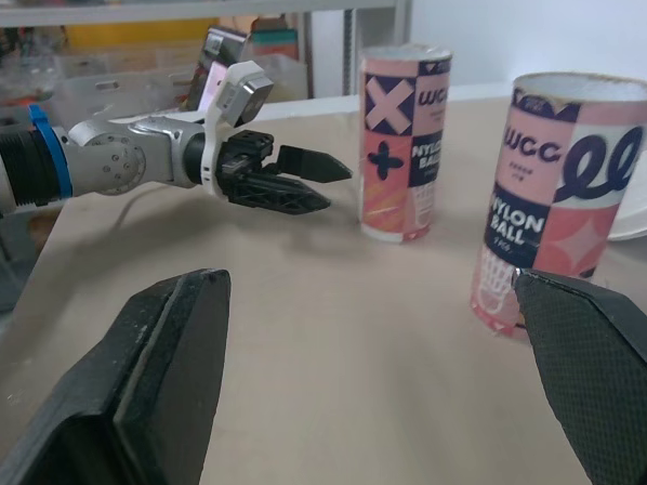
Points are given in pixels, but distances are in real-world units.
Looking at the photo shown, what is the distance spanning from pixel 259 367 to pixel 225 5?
37.24 inches

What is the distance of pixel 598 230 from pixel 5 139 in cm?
40.3

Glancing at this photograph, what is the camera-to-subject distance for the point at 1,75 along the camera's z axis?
1.13 metres

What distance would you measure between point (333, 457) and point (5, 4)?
1158 mm

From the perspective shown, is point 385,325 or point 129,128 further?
point 129,128

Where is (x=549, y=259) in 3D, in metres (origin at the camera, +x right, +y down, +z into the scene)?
(0.122, 0.009, 0.224)

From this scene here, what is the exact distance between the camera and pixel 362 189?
1.157ft

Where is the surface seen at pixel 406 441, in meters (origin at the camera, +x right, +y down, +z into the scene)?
(0.041, 0.098, 0.206)

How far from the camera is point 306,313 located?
0.29 metres

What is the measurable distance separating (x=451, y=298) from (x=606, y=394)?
0.23 meters

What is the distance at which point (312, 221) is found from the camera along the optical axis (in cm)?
39.4

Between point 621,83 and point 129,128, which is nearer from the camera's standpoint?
point 621,83

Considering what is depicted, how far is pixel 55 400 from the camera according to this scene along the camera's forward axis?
0.182ft

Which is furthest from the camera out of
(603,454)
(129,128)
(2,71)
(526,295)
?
(2,71)

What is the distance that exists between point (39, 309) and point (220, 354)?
0.28 metres

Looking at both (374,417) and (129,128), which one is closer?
(374,417)

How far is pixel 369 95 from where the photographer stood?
0.31 metres

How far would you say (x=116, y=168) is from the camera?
36.2 cm

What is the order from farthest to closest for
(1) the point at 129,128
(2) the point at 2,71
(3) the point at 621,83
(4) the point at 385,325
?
(2) the point at 2,71, (1) the point at 129,128, (4) the point at 385,325, (3) the point at 621,83

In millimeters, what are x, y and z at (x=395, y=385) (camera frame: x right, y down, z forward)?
(40, 80, 234)

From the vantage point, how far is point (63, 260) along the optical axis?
350 mm

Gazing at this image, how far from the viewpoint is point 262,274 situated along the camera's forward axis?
325 millimetres

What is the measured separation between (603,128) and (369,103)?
0.16m
